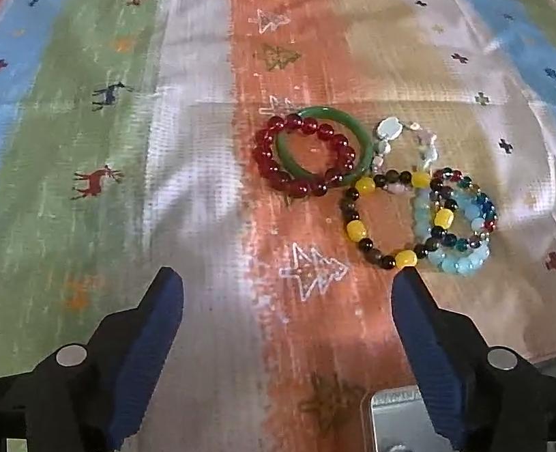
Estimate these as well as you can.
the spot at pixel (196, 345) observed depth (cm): 22
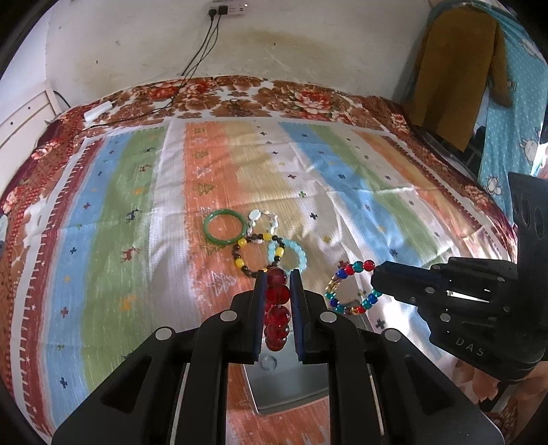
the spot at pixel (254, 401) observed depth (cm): 18
